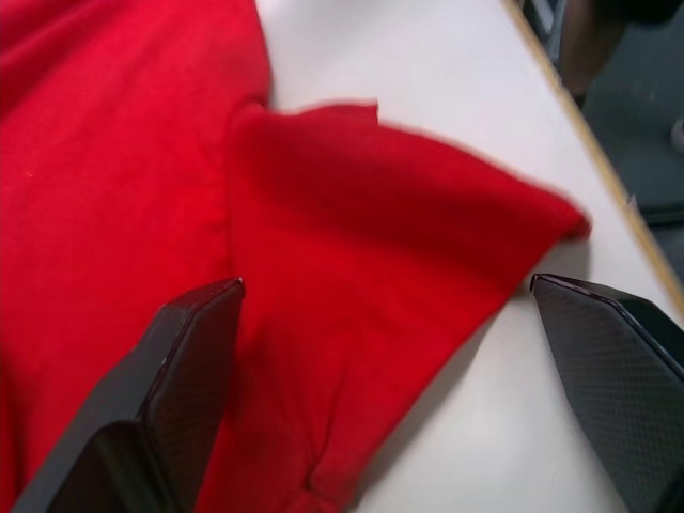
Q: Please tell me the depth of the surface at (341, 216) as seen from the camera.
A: Around 112 millimeters.
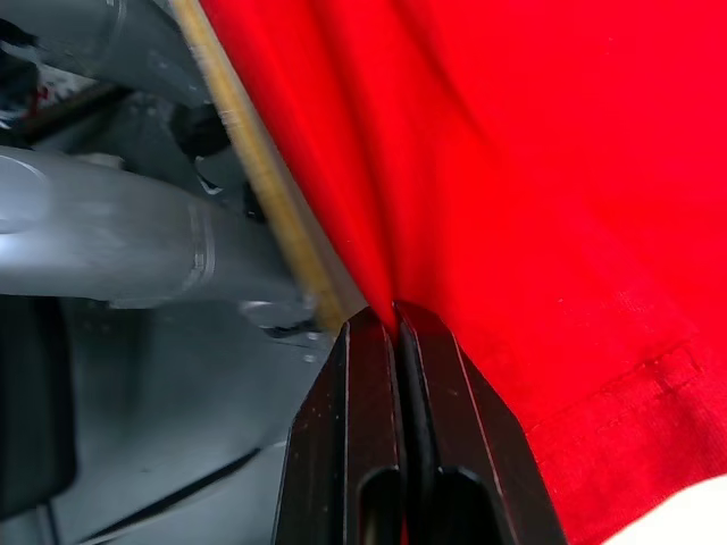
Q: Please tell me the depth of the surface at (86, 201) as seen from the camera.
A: Around 293 millimeters.
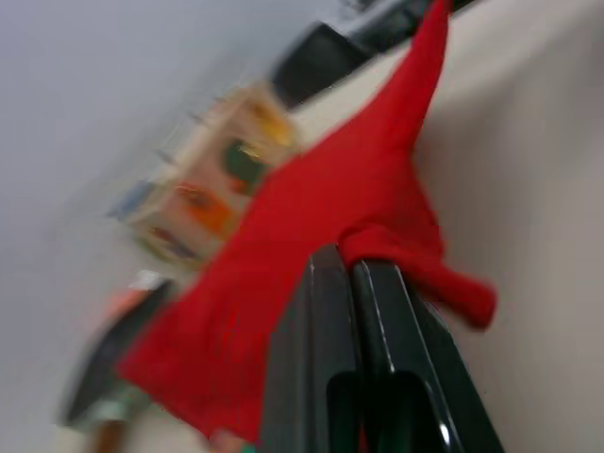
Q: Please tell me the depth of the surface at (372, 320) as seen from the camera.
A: Around 64 millimeters.
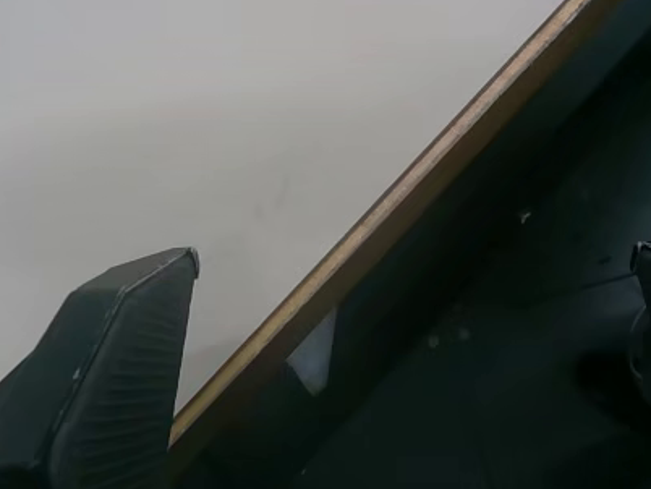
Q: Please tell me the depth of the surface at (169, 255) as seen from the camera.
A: Around 100 millimeters.
